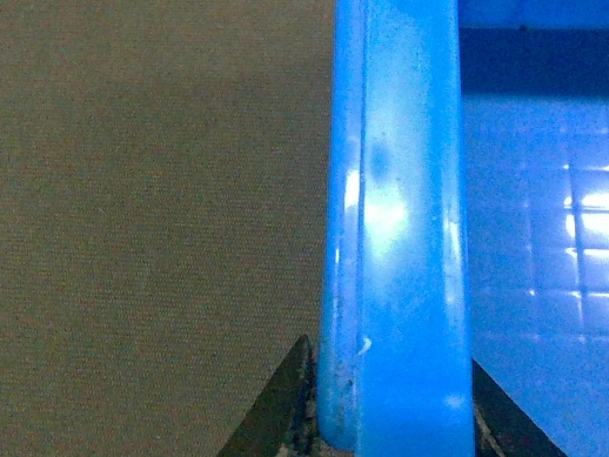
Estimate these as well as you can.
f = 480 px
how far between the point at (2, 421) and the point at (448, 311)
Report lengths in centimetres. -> roughly 23.8 cm
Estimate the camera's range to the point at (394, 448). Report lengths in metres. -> Close to 0.060 m.
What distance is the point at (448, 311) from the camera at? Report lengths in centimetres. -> Roughly 6.4 cm.
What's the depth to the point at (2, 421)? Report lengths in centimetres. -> Roughly 22.5 cm from the viewpoint.
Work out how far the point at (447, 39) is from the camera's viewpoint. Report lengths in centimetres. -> 7.6 cm from the camera.
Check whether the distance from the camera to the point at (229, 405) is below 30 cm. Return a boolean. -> True
